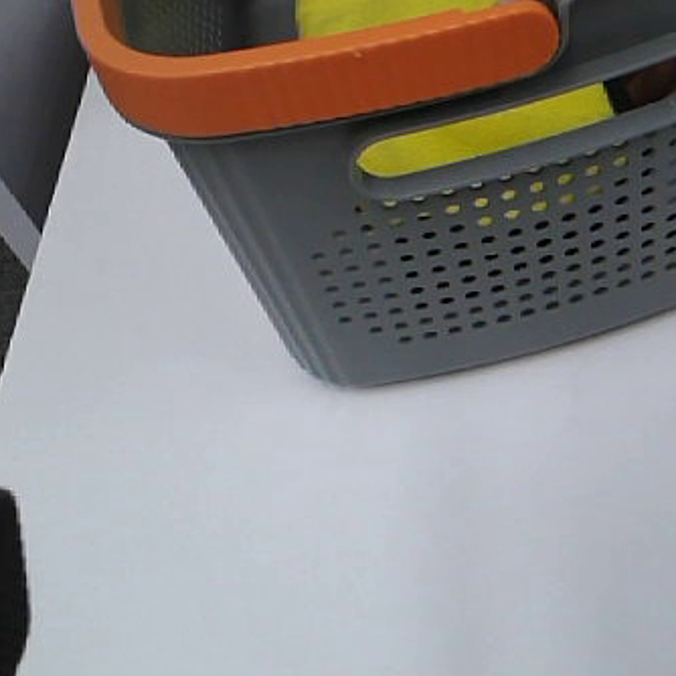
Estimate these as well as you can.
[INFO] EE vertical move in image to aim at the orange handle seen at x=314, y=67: up
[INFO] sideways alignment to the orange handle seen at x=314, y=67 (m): left by 0.029
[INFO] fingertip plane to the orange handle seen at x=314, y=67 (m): 0.180
